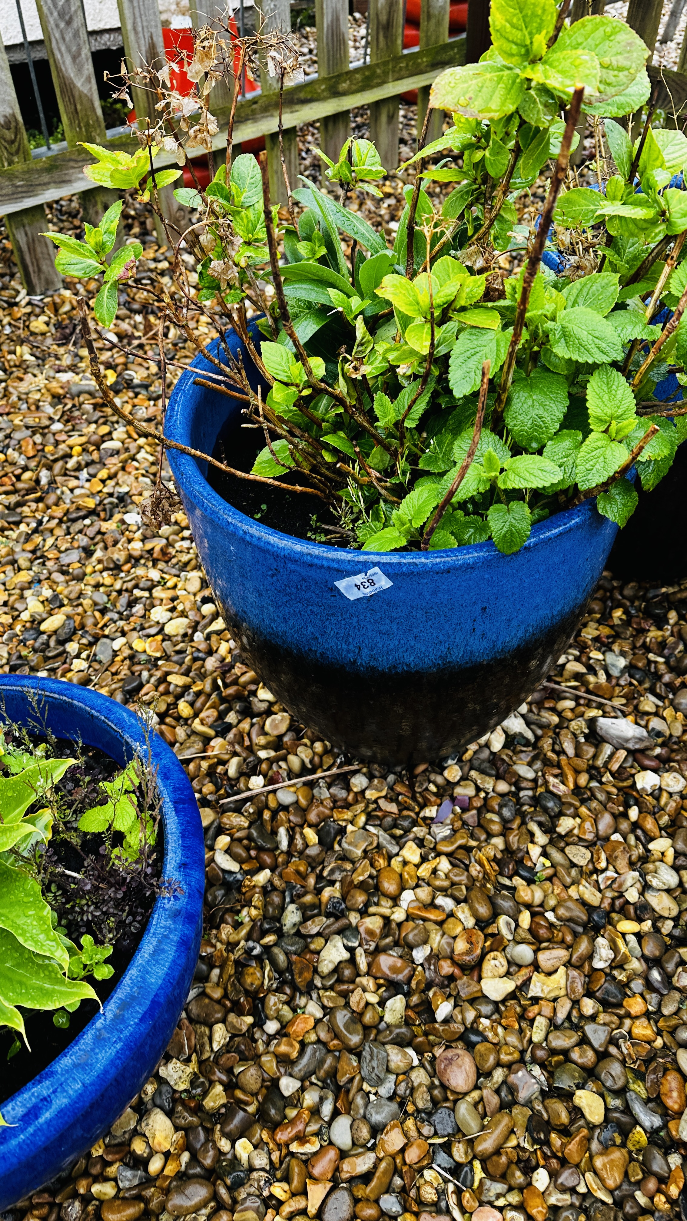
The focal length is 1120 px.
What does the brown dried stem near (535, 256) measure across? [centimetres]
0.8 cm.
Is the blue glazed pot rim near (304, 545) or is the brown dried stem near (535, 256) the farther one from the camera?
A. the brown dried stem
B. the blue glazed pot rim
B
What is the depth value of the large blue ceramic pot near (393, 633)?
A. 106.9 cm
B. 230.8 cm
A
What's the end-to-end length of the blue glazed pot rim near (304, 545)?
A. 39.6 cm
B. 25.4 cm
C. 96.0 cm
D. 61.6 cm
A
